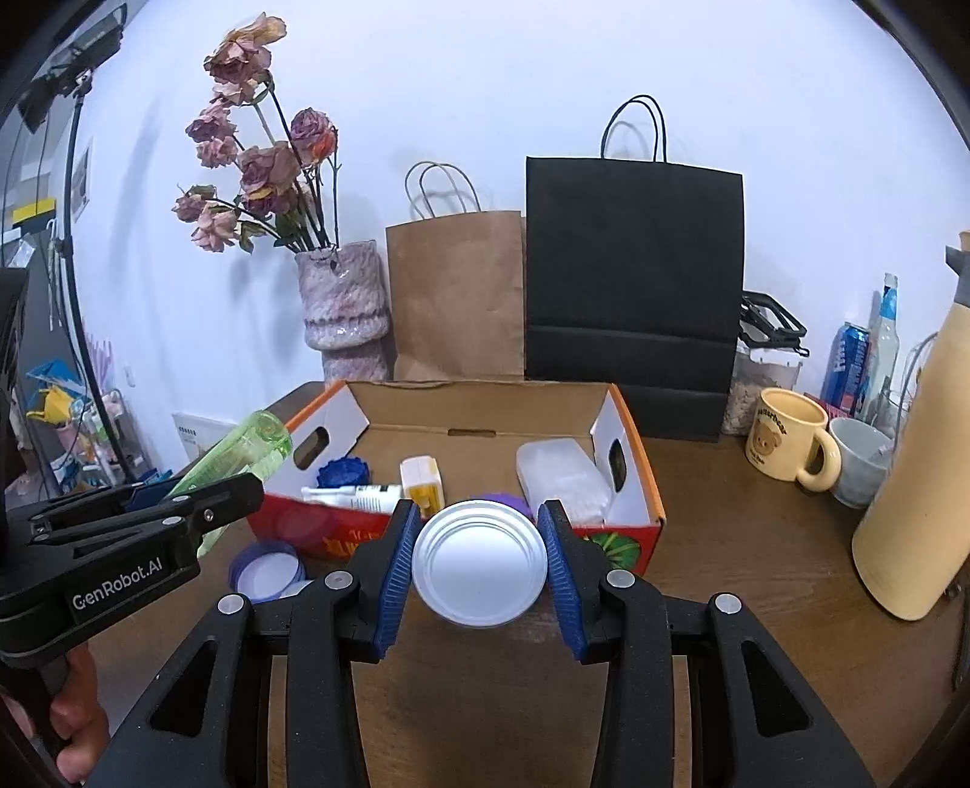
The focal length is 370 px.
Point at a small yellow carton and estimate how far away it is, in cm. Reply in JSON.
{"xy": [421, 478], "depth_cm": 30.4}
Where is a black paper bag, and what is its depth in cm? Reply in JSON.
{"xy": [634, 291], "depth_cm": 36.4}
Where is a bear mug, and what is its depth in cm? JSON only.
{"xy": [785, 442], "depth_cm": 29.6}
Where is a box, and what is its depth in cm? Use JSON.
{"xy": [632, 440], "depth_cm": 28.9}
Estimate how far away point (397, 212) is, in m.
0.498
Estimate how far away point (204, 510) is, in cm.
11.0
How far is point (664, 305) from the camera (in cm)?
35.9
